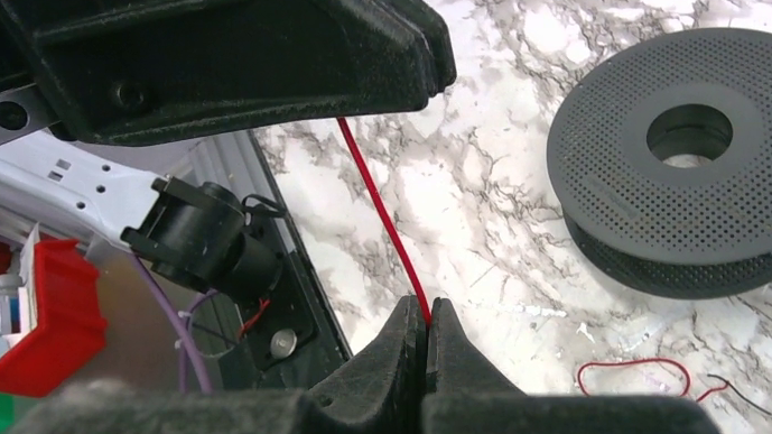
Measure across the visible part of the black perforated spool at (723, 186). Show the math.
Real span ≈ 20.3 cm
Opposite edges: (666, 34), (760, 285)
Span in pixels = √((760 − 666)² + (285 − 34)²) = 268 px
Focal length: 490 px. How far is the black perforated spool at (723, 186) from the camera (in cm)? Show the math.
Depth = focal length × real span / span in pixels = 490 × 20.3 / 268 = 37.1 cm
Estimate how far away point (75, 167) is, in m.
0.370
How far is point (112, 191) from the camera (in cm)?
37.7
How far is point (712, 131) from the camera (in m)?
0.366
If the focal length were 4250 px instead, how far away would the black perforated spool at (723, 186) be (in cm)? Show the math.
Depth = focal length × real span / span in pixels = 4250 × 20.3 / 268 = 321.9 cm
